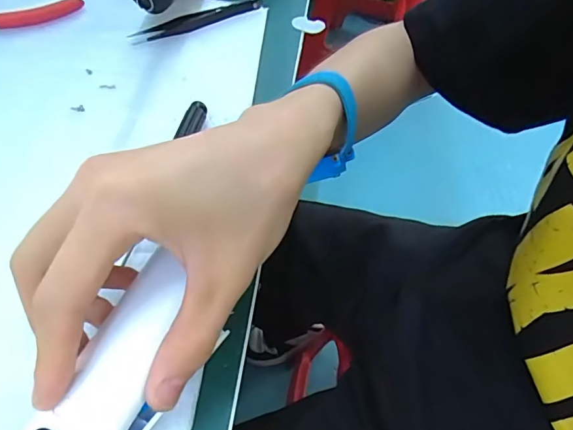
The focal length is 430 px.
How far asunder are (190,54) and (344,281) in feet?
0.906

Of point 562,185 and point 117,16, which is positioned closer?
point 562,185

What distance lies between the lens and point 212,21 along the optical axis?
1.177ft

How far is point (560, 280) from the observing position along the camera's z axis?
27.5cm

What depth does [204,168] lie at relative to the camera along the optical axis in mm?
155

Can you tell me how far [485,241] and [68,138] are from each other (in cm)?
39.1

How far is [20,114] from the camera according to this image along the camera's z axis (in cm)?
29.0

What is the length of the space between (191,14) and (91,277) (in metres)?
0.282

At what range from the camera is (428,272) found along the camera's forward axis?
0.437 meters

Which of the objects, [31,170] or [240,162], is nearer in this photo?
[240,162]

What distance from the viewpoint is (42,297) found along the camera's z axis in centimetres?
13.8

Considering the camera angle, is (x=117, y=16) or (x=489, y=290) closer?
(x=117, y=16)

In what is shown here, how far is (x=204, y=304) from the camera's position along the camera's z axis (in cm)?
15.9

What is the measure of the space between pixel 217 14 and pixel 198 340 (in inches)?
11.55

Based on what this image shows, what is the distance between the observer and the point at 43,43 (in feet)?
1.048

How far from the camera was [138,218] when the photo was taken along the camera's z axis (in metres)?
0.141

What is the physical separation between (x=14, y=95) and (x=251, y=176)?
224 mm

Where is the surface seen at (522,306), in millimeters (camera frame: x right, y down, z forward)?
(158, 62, 298)

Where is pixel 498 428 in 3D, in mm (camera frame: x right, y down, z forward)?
(159, 162, 327)

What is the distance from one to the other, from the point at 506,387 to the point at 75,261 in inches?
12.88

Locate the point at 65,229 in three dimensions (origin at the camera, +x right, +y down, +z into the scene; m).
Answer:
(-0.083, 0.006, 0.154)

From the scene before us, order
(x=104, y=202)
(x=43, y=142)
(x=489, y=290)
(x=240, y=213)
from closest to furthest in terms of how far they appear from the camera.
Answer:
(x=104, y=202) < (x=240, y=213) < (x=43, y=142) < (x=489, y=290)

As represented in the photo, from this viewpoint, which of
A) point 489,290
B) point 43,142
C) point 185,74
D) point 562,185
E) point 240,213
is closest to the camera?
point 240,213
